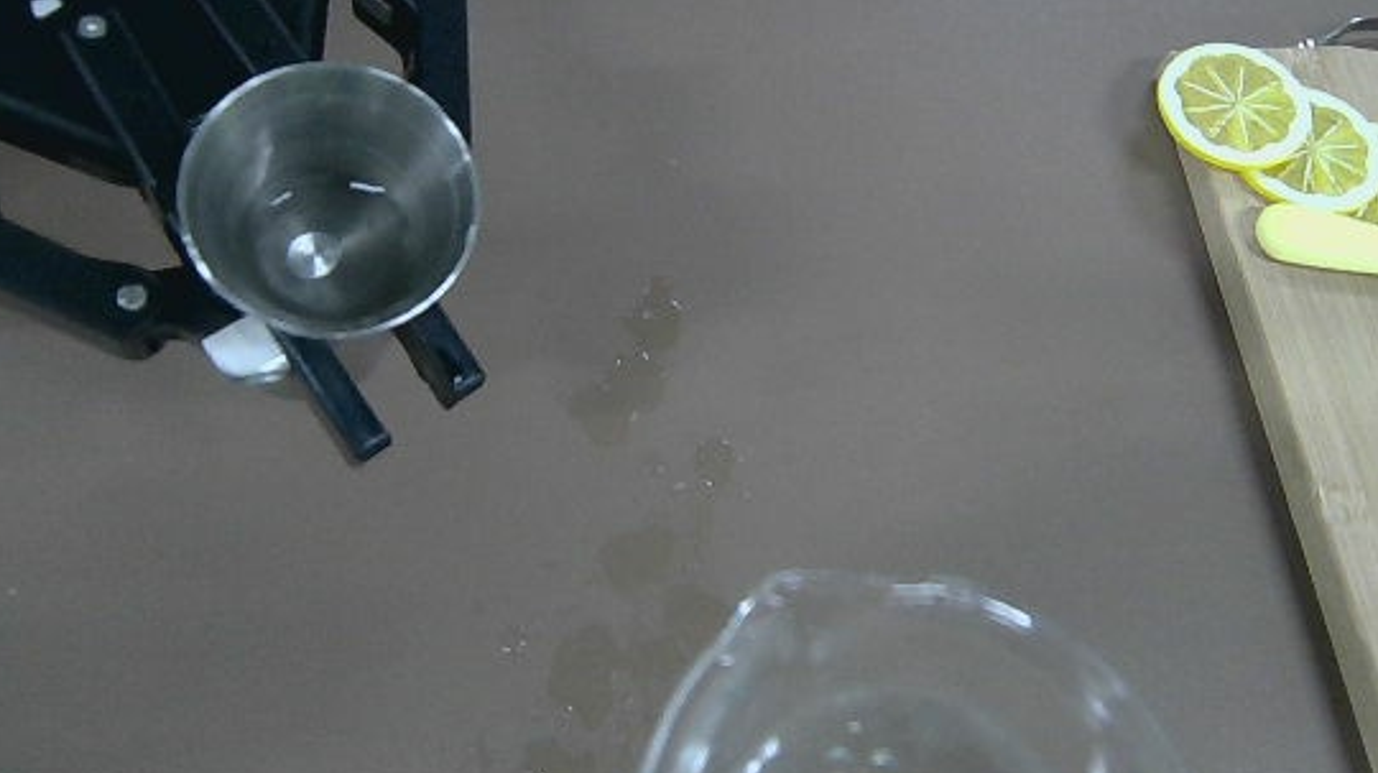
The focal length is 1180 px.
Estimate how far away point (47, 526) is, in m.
0.355
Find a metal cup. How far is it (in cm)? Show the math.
Pixel: (325, 192)
Opposite edges: (327, 65), (327, 338)
Span in pixels = 338 - 65 = 273 px
Physical span: about 4.8 cm
Distance from the camera = focal length * physical span / span in pixels = 1180 * 4.8 / 273 = 20.7 cm
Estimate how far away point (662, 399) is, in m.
0.398
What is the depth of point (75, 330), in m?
0.230
